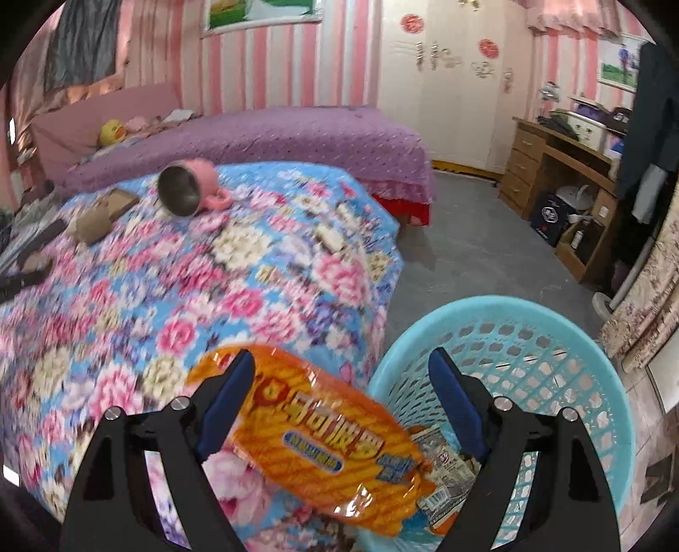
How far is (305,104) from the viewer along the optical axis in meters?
2.344

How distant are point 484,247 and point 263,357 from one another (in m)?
1.366

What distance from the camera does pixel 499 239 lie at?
1314 millimetres

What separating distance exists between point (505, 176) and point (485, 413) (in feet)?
7.580

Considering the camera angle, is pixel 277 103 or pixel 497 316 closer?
pixel 497 316

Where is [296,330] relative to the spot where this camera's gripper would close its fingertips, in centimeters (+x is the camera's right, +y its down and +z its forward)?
(-3.0, -0.2, 4.2)

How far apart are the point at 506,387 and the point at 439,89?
8.022ft

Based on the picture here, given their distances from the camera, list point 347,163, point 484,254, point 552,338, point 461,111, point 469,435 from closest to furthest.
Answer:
point 469,435
point 552,338
point 347,163
point 484,254
point 461,111

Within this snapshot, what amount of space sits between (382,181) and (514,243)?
0.953 metres

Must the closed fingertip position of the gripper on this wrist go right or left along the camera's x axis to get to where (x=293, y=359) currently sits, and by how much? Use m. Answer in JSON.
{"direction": "left", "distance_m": 0.028}

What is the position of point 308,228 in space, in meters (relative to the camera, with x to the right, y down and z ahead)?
(-0.033, -0.051, 0.264)

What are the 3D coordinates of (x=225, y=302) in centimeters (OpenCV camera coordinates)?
(-8.9, 1.8, 18.9)

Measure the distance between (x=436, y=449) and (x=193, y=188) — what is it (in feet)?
1.592

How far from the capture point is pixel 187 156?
84.9cm

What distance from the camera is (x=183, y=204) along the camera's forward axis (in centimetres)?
30.5

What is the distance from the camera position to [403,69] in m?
1.645

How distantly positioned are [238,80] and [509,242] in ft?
9.722

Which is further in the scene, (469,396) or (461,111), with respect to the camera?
(461,111)

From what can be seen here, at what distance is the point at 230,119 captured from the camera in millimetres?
1367

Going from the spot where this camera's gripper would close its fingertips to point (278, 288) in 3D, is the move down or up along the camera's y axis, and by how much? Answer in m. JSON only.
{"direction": "up", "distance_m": 0.029}

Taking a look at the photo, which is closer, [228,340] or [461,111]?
[228,340]

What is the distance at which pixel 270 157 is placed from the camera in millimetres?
888

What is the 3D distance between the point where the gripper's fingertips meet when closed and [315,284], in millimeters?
84

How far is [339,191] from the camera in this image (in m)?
0.362

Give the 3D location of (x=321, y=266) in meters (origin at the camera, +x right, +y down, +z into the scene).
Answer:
(-0.016, -0.011, 0.223)

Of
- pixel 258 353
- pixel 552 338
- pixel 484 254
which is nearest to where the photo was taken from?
pixel 258 353

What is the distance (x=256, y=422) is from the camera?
4.33 inches
